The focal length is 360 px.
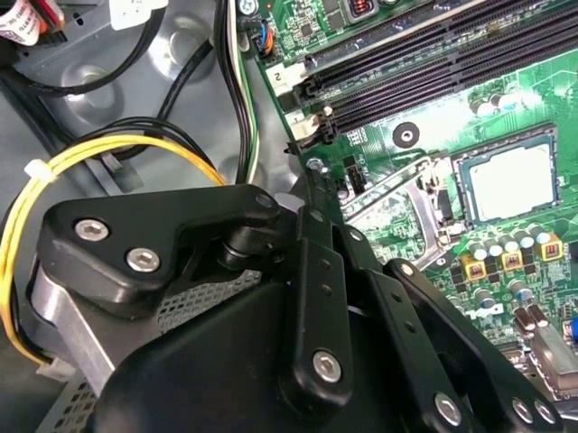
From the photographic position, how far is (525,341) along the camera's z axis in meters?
0.22

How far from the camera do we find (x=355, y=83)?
0.494ft

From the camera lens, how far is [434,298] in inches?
4.33

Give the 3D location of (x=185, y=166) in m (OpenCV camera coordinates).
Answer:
(-0.054, -0.025, 0.188)

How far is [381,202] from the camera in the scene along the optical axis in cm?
17.6

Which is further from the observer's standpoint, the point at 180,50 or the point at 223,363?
the point at 180,50

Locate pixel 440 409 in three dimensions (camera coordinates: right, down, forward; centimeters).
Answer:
(2.9, 3.7, 6.6)

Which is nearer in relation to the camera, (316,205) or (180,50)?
(316,205)

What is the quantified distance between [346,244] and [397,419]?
0.06m

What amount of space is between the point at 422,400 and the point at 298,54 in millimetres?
131

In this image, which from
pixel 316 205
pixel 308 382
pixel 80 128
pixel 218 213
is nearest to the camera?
pixel 308 382

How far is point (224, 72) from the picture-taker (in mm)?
150

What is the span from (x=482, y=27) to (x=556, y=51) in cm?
3.3

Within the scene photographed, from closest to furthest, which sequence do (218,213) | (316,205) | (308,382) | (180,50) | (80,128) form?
(308,382), (218,213), (316,205), (180,50), (80,128)

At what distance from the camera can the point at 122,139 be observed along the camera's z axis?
0.11 m

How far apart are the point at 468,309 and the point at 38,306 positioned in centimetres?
21.4

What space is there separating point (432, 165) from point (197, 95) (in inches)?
4.53

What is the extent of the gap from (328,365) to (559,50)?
154 mm

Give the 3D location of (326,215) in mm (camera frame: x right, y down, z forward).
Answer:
(14, 0, 130)

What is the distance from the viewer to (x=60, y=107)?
177 millimetres

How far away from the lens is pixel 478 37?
0.14 meters

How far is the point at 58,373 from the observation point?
13.7cm

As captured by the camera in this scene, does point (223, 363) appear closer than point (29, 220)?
Yes
